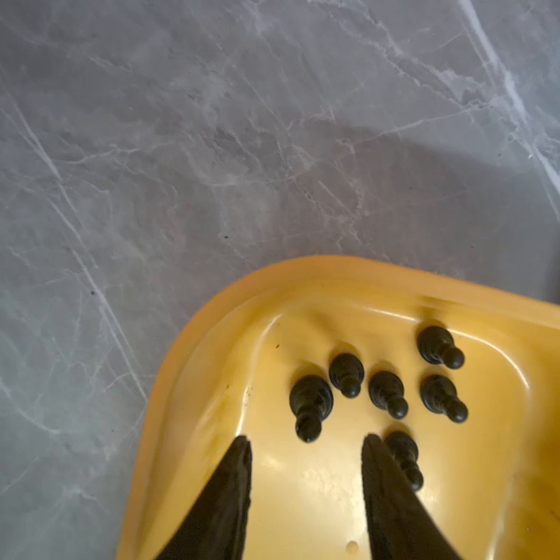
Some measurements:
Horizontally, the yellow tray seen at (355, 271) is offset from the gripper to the right.
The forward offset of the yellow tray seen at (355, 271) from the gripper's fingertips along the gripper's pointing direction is 1.0 centimetres.
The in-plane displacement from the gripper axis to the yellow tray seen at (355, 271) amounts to 1.3 centimetres right and 5.2 centimetres up.
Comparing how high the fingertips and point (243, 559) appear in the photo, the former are higher.
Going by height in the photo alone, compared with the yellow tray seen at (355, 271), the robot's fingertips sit lower.
